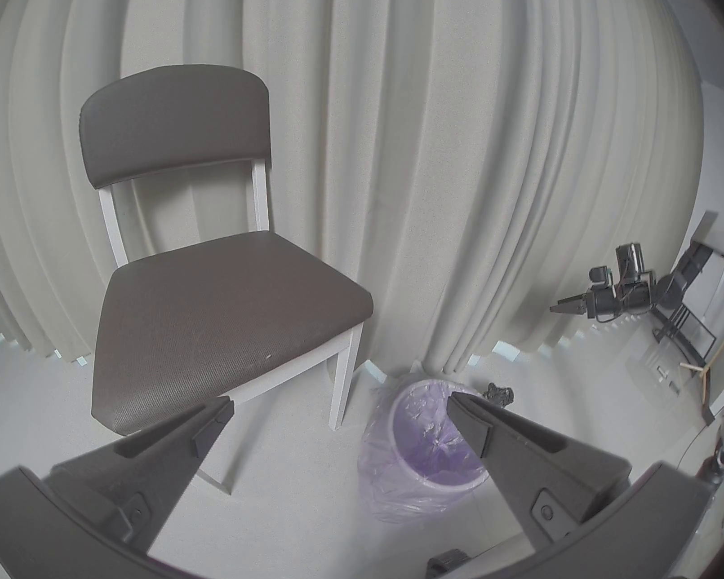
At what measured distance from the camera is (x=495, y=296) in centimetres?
60.4

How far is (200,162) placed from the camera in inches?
14.39

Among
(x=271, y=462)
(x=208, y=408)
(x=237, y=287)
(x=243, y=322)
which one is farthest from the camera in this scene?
(x=271, y=462)

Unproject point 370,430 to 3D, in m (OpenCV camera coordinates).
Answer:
(0.023, 0.289, 0.440)

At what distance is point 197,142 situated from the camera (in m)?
0.328

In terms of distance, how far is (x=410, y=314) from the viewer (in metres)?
0.612

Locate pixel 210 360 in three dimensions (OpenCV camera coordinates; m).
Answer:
(-0.157, 0.077, 0.208)

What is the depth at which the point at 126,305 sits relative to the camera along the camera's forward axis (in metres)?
0.238

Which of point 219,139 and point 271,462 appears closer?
point 219,139

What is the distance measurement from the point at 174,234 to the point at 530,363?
1.372 meters

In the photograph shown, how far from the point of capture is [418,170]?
0.460 meters

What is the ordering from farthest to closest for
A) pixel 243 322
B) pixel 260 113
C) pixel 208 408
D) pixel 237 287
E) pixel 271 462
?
1. pixel 271 462
2. pixel 260 113
3. pixel 237 287
4. pixel 243 322
5. pixel 208 408

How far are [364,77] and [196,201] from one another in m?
0.428

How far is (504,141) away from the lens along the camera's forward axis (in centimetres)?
40.6

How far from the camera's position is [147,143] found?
25.7 centimetres

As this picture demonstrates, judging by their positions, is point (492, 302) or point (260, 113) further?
point (492, 302)

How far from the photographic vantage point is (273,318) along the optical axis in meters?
0.276

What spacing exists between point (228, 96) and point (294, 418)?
2.565ft

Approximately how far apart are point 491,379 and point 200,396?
3.117 ft

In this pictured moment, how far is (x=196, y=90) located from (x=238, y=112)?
0.095m

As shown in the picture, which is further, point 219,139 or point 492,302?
point 492,302

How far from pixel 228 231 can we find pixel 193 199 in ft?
0.413

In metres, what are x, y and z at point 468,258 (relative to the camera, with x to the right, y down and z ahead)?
(0.271, -0.078, 0.565)
